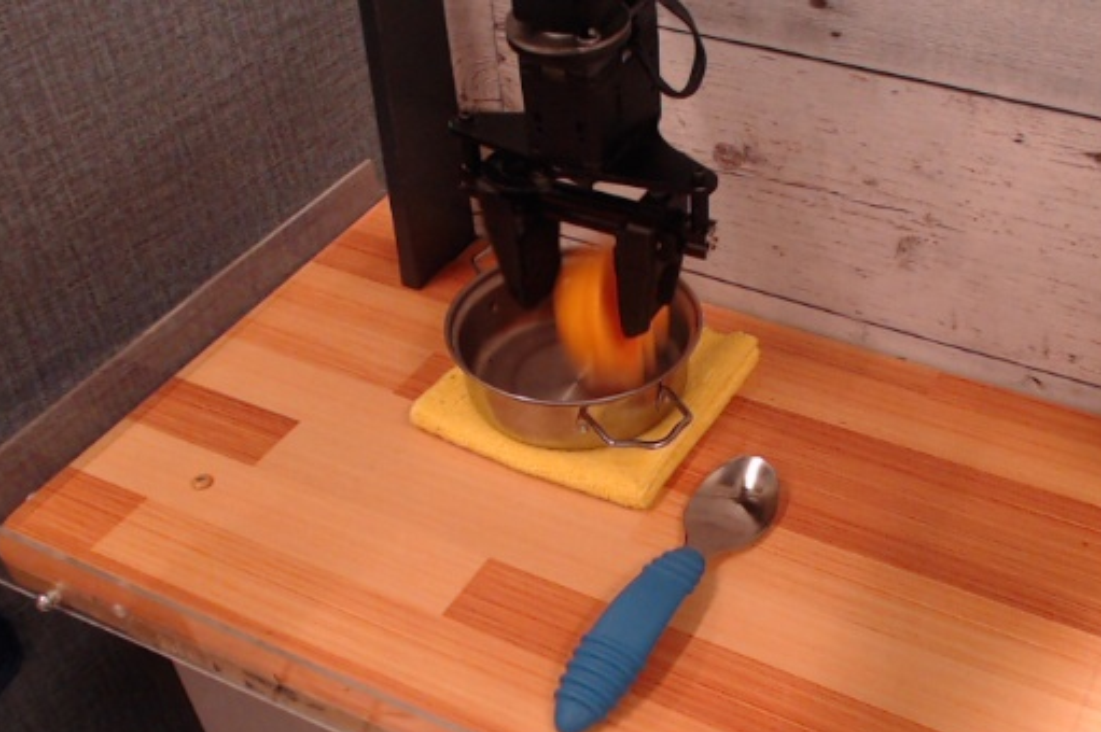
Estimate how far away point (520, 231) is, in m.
0.48
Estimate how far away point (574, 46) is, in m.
0.41
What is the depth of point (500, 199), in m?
0.47
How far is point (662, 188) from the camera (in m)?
0.44
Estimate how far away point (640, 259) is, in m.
0.45
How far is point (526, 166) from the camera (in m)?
0.48
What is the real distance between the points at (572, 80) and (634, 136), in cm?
4.2
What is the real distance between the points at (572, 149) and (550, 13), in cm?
4.6
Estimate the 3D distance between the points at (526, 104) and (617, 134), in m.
0.03
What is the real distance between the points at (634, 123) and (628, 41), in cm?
3.7
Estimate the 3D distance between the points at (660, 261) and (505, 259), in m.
0.07
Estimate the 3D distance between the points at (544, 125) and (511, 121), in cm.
3.3
